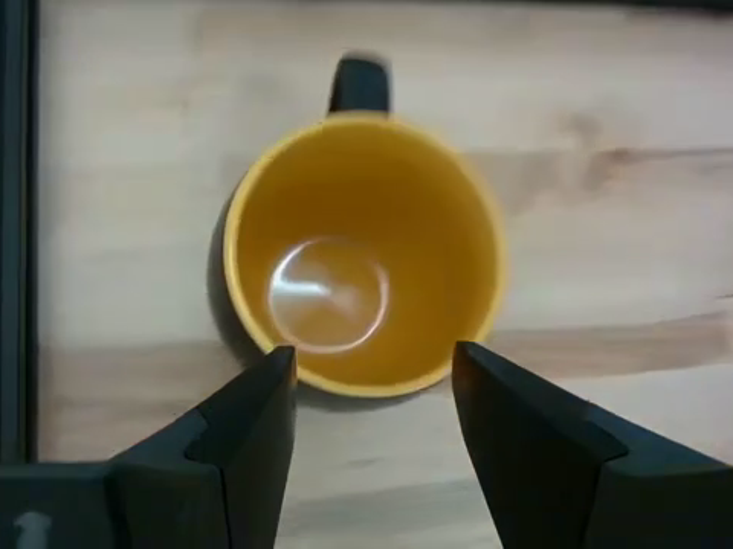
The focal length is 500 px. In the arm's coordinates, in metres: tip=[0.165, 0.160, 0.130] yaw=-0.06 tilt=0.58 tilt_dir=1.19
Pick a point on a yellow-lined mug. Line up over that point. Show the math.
Yellow-lined mug: at (358, 272)
Spot straight below the gripper: (290, 371)
Offset right in the image: about 0.033 m
Offset up in the image: about 0.050 m
Image right, in the arm's axes = (cos(yaw), sin(yaw)) = (cos(-0.06), sin(-0.06)) = (0.998, -0.060)
Image up, in the arm's axes = (-sin(yaw), cos(yaw)) = (0.060, 0.998)
Move = offset right * image right + offset up * image up = 0.033 * (0.998, -0.060) + 0.050 * (0.060, 0.998) = (0.036, 0.048) m
Target = tip + move = (0.165, 0.160) + (0.036, 0.048) = (0.201, 0.208) m
Distance to move = sqrt(0.036^2 + 0.048^2) = 0.060 m
Lined up before moving (within 0.02 m)? 0.060 >= 0.02, so no
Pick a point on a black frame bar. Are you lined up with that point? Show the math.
Black frame bar: at (2, 391)
Spot straight below the gripper: (290, 371)
Offset right in the image: about -0.129 m
Offset up in the image: about -0.009 m
Image right, in the arm's axes = (cos(yaw), sin(yaw)) = (cos(-0.06), sin(-0.06)) = (0.998, -0.060)
Image up, in the arm's axes = (-sin(yaw), cos(yaw)) = (0.060, 0.998)
Move = offset right * image right + offset up * image up = -0.129 * (0.998, -0.060) + (-0.009) * (0.060, 0.998) = (-0.129, -0.001) m
Target = tip + move = (0.165, 0.160) + (-0.129, -0.001) = (0.036, 0.159) m
Distance to move = sqrt((-0.129)^2 + (-0.001)^2) = 0.129 m
Lined up (within 0.02 m)? 0.129 >= 0.02, so no
